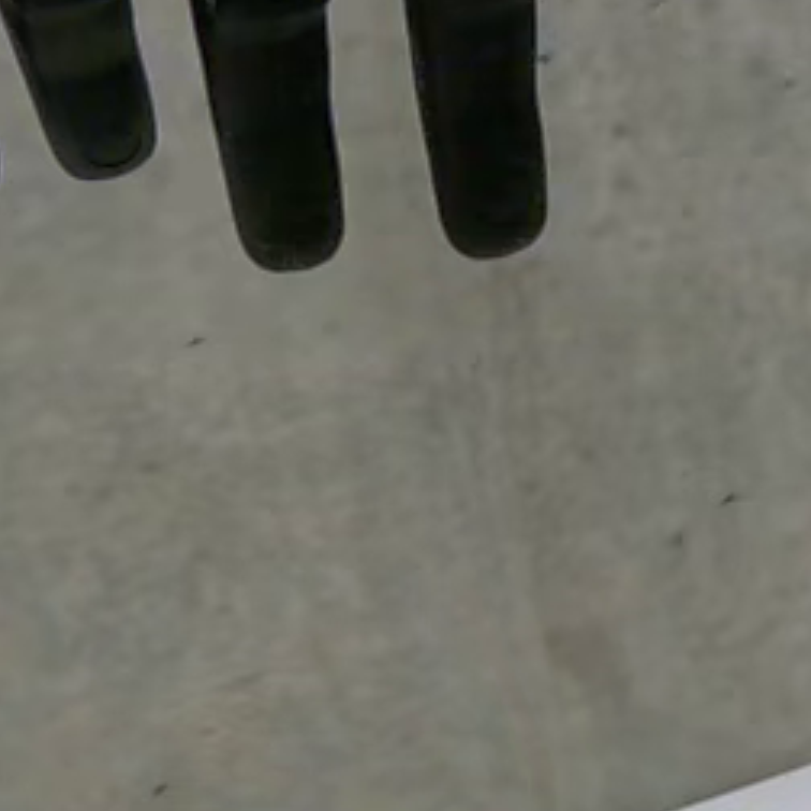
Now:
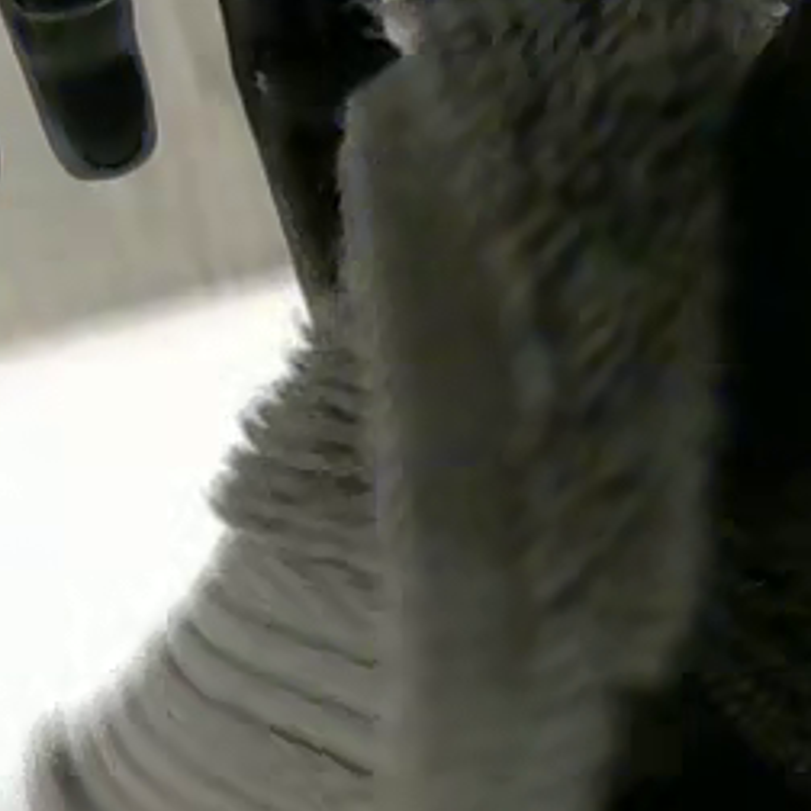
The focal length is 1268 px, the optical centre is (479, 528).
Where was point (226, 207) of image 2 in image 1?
[571, 765]
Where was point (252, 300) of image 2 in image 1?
out of view
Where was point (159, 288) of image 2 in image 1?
out of view
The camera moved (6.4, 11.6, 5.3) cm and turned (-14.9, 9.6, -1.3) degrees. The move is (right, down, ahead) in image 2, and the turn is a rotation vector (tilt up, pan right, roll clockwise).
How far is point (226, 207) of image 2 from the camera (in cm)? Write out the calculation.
In image 1: (571, 765)
Lens distortion: small
With the camera's turn undone = (571, 765) rotated by (14.9, -9.6, 1.3) degrees = (355, 431)
Shift in y = 431 - 207 = 224 px
Pixels from centre = 431 - 528 = -97 px
Depth = (focal length · move down - pixels from centre · move ahead) / shift = (1268 · 11.6 - (-97) · 5.3) / 224 = (14708.8 - (-514.1)) / 224 = 15222.9 / 224 = 68.0 cm
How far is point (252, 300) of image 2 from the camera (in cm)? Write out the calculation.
In image 1: out of view, so can't triangulate
Estimated depth ≈ 66.3 cm
